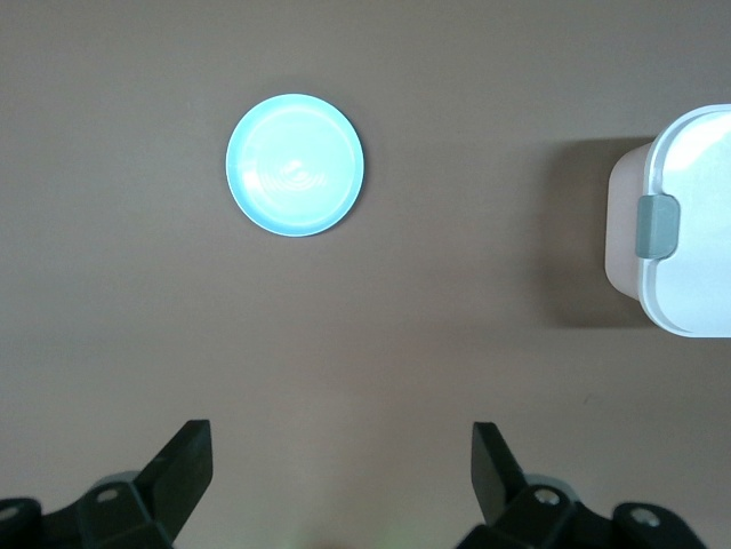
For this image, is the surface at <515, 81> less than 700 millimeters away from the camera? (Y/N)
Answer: Y
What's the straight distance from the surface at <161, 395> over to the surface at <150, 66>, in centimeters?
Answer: 47 centimeters
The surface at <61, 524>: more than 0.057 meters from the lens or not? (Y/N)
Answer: Y
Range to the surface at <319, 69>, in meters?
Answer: About 0.58 meters from the camera.
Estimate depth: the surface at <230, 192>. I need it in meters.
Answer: It's 0.61 meters away.
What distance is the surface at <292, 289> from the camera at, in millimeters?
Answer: Maybe 629 millimeters.
